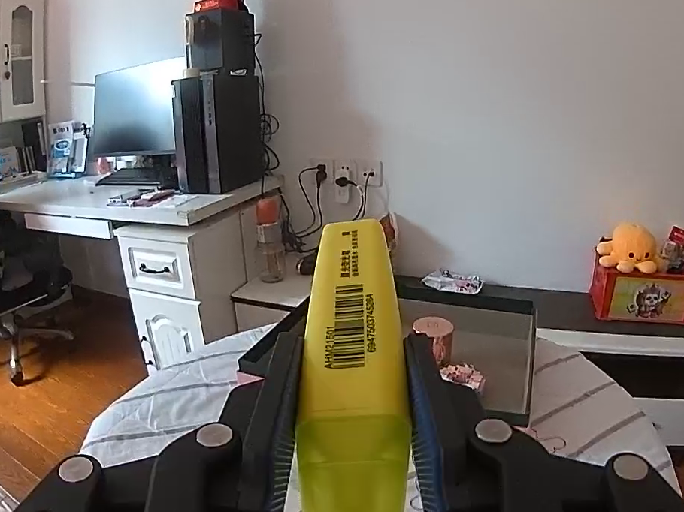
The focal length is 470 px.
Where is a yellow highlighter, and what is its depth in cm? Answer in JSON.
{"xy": [355, 420], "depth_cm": 9.1}
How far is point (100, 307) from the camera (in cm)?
222.1
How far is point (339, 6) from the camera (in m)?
1.440
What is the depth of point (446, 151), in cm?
145.4
